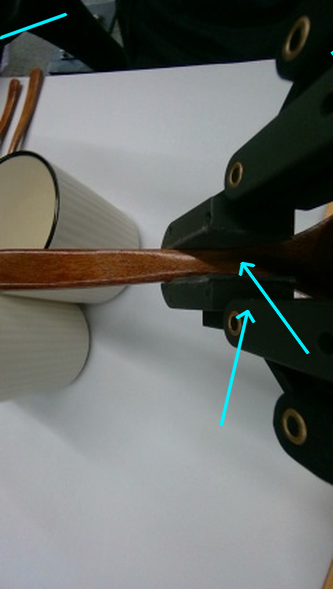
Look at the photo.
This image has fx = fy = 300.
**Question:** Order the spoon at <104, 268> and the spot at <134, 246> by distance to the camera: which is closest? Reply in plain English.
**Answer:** That's the spoon at <104, 268>.

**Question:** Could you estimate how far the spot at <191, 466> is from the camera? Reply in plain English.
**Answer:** It's roughly 0.213 m from the lens.

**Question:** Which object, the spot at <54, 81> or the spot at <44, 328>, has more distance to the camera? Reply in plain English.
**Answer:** Probably the spot at <54, 81>.

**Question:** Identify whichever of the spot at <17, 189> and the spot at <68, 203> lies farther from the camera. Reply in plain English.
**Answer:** The more distant is the spot at <17, 189>.

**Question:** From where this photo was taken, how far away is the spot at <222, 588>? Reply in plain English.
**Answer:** It's about 0.196 m away.

